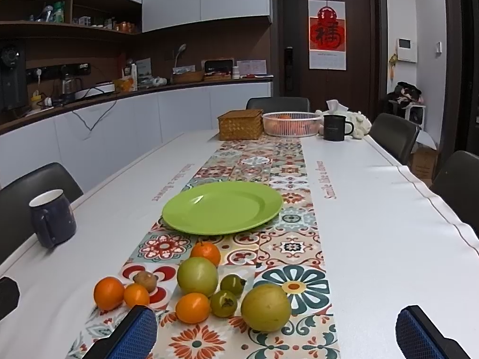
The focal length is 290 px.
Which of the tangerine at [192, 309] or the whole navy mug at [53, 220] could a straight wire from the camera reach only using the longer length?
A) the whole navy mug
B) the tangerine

A) the whole navy mug

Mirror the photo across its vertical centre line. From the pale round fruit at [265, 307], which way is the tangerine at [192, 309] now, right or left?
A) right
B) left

A) right

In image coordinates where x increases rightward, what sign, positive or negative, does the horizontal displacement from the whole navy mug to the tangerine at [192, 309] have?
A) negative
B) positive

B) positive

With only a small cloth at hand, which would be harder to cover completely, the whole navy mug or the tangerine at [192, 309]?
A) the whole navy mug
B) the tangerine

A) the whole navy mug

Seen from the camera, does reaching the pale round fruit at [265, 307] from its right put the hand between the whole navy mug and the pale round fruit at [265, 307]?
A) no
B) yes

A) no

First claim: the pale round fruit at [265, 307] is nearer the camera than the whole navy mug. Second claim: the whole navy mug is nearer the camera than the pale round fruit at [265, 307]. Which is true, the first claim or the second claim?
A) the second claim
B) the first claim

B) the first claim

